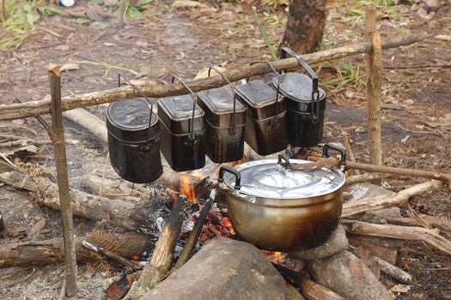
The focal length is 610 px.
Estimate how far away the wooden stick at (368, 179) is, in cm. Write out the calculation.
Endpoints: (345, 184), (397, 176)
Physical span: about 37.2 cm
Span in the image = sqrt((397 - 345)^2 + (184 - 176)^2) = 53 px
Depth = focal length * physical span / span in the image = 610 * 37.2 / 53 = 428.2 cm
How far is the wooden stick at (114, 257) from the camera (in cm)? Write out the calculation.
Endpoints: (81, 241), (140, 269)
Physical span: about 40.8 cm
Span in the image = sqrt((140 - 81)^2 + (269 - 241)^2) = 65 px
Depth = focal length * physical span / span in the image = 610 * 40.8 / 65 = 382.9 cm
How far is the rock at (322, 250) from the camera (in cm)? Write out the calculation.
Endpoints: (291, 257), (343, 227)
Physical span: about 35.7 cm
Span in the image = sqrt((343 - 291)^2 + (257 - 227)^2) = 60 px
Depth = focal length * physical span / span in the image = 610 * 35.7 / 60 = 362.9 cm
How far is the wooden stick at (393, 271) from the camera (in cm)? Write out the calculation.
Endpoints: (374, 259), (411, 279)
Physical span: about 27.9 cm
Span in the image = sqrt((411 - 374)^2 + (279 - 259)^2) = 42 px
Depth = focal length * physical span / span in the image = 610 * 27.9 / 42 = 405.2 cm
